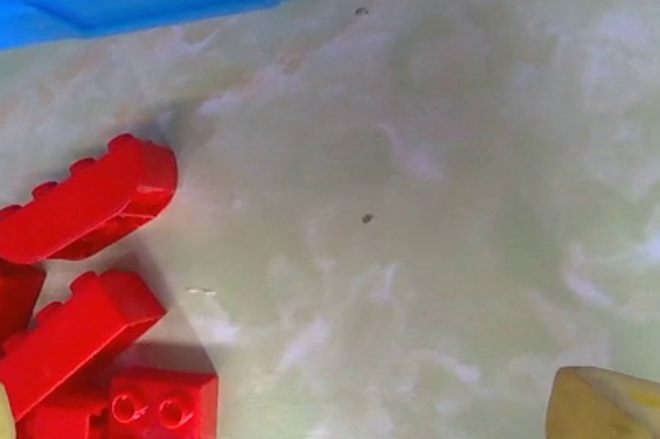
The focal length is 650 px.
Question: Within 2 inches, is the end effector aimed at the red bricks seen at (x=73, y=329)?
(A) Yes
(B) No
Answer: B

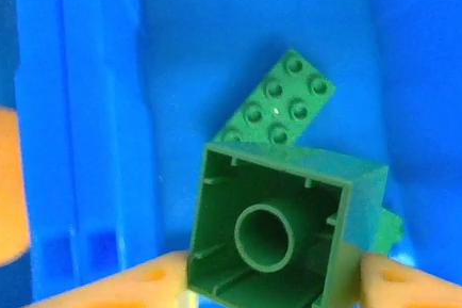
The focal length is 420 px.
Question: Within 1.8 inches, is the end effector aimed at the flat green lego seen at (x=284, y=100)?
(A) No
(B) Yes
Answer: B

